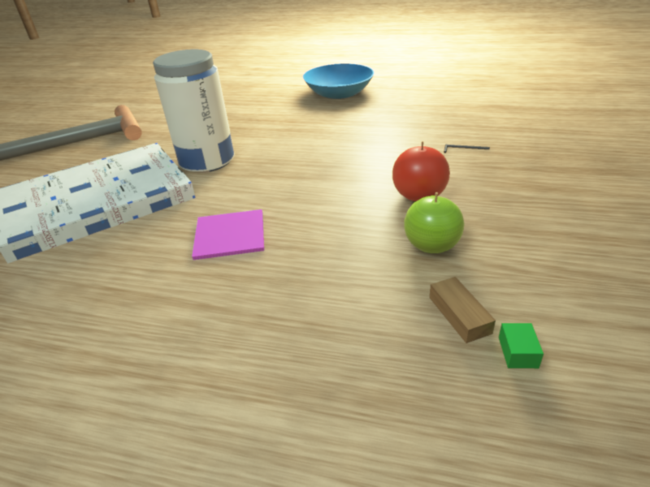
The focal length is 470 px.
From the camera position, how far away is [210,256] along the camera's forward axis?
51.5 centimetres

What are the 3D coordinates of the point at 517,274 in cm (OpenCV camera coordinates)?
(18.9, 3.1, 46.3)

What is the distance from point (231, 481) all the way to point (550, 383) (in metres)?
0.245

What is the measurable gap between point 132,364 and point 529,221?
43.4 cm

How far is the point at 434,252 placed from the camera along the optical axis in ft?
1.576

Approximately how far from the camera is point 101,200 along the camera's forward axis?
585mm

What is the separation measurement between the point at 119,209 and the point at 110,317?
0.171 metres

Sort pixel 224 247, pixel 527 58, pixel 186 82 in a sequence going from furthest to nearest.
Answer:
1. pixel 527 58
2. pixel 186 82
3. pixel 224 247

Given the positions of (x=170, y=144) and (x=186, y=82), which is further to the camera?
(x=170, y=144)

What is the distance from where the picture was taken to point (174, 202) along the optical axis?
0.608 meters

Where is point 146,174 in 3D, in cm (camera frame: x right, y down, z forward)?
(-23.8, -9.2, 63.2)

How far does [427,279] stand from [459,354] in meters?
0.094

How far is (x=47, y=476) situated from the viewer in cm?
33.0

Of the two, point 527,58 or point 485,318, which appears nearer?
point 485,318

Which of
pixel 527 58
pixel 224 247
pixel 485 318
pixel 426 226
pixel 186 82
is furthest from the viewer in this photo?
pixel 527 58

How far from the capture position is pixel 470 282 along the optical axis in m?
0.458

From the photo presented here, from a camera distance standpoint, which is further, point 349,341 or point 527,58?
point 527,58

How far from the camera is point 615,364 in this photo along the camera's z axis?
372 mm

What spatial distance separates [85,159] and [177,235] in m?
0.298

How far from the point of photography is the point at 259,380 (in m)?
0.383

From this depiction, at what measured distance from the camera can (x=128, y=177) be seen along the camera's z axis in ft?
2.067

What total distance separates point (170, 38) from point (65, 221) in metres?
0.976

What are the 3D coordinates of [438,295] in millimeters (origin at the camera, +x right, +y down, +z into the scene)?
(102, 46, 425)
